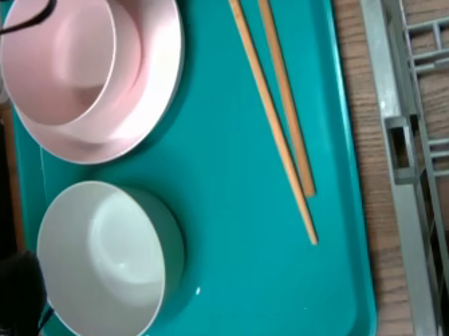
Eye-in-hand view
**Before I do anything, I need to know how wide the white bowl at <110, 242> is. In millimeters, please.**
113 mm

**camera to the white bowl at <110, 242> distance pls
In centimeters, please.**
37 cm

